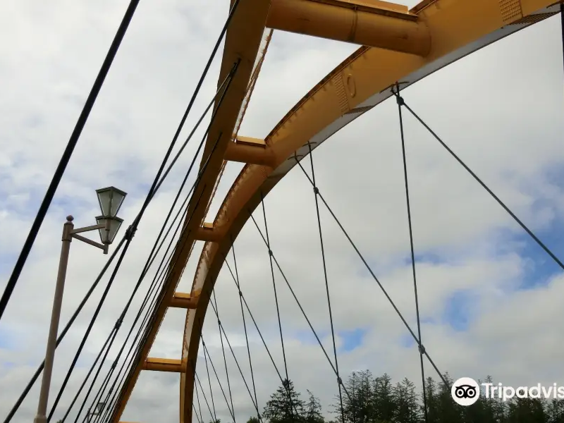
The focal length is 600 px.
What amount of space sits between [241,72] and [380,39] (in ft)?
5.00

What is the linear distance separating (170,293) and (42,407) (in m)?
8.01

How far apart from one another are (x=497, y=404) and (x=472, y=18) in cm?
2186

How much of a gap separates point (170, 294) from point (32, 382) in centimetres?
868

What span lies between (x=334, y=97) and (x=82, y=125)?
5801 mm

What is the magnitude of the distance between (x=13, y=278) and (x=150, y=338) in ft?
50.1

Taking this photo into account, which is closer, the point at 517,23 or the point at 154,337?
the point at 517,23

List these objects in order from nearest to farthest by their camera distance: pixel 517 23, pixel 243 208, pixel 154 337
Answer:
pixel 517 23 → pixel 243 208 → pixel 154 337

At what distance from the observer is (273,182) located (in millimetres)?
10488

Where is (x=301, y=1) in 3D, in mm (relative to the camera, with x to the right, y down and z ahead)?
(199, -2163, 6204)

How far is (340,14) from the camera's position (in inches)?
246

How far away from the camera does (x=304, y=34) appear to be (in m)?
6.37

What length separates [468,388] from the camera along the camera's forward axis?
310 inches

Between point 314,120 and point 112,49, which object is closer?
point 112,49

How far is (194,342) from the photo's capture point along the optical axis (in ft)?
61.3

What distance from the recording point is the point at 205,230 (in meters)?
12.9

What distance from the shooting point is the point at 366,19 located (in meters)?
6.31

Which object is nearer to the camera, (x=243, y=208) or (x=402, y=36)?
(x=402, y=36)

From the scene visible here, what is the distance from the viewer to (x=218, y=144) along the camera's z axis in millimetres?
7961

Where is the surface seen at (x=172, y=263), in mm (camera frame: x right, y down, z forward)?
(-2216, 1047, 12252)

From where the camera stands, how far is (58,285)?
6394 mm

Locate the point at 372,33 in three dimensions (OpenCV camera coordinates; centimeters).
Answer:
(96, -188, 638)

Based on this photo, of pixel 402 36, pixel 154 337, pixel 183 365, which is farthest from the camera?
pixel 183 365
